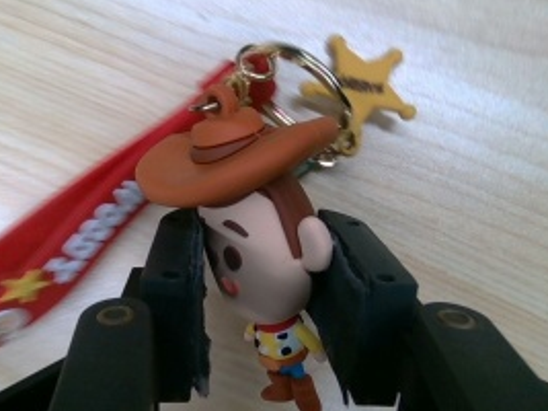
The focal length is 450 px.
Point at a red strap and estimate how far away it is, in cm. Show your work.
Pixel: (23, 276)
Opposite edges: (48, 201), (97, 257)
Size in pixels = √((97 − 48)² + (257 − 201)²) = 74 px
Real size ≈ 2.0 cm
Distance = focal length × real size ÷ size in pixels = 450 × 2.0 ÷ 74 = 12.2 cm
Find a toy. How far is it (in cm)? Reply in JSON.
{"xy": [222, 179], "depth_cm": 8.6}
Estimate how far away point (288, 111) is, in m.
0.120
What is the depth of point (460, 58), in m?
0.120
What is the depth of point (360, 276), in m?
0.078
